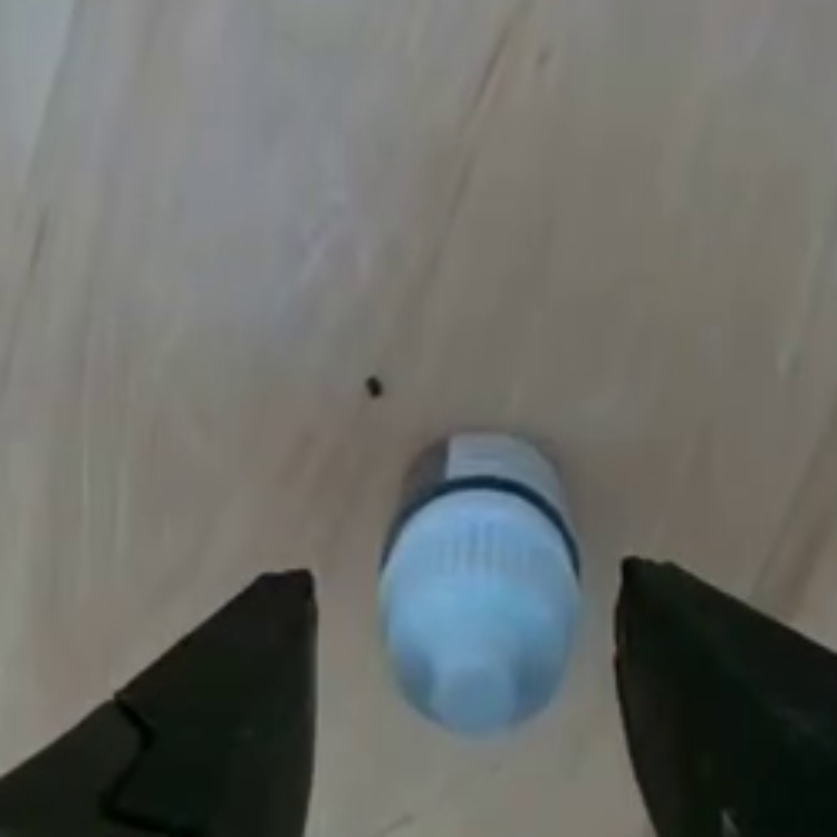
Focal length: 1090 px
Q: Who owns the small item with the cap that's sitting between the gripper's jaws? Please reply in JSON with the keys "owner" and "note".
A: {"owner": null, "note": "The photo can't show who owns it."}
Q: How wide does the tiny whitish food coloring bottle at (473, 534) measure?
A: 1.8 cm
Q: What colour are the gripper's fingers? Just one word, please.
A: Black
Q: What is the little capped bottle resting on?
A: A wood-grained surface
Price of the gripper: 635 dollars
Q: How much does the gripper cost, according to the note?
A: 635 dollars
